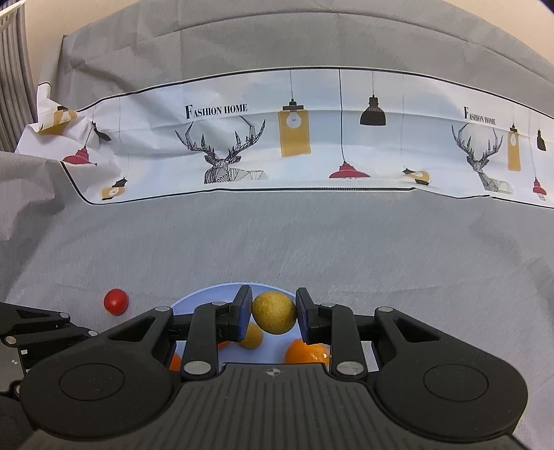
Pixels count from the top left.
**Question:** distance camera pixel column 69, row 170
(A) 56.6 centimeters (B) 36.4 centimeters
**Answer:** (B)

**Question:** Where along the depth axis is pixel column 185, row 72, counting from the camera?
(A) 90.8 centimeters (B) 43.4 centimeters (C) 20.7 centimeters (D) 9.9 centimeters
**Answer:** (B)

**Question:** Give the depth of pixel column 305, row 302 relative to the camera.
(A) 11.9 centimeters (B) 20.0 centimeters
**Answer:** (A)

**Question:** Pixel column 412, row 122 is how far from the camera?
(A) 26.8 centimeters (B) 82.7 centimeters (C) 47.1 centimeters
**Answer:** (C)

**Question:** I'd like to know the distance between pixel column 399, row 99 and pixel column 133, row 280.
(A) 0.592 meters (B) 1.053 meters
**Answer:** (A)

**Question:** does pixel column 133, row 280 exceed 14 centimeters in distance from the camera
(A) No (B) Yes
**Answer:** (B)

